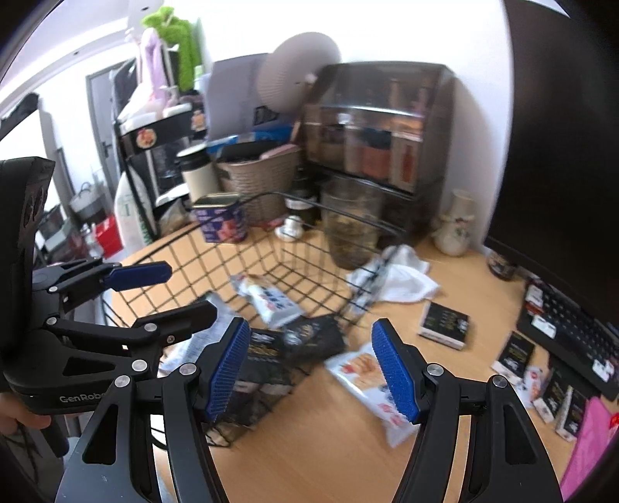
Q: Camera distance of the surface at (270, 383), in cm?
A: 18.4
Q: Camera distance of the surface at (486, 158), in cm?
A: 29.5
Q: Camera distance of the surface at (310, 238), in cm?
A: 43.9
Q: Camera distance of the surface at (271, 199), in cm?
A: 45.4
Q: Camera distance of the surface at (351, 168), in cm?
A: 37.2
Q: Camera distance of the surface at (395, 444), in cm?
A: 15.8
Q: From the camera's point of view, is the surface at (112, 281) more than 20 cm away?
A: Nope
Q: Distance from the surface at (271, 199) to the surface at (112, 281), in cm?
A: 35.5
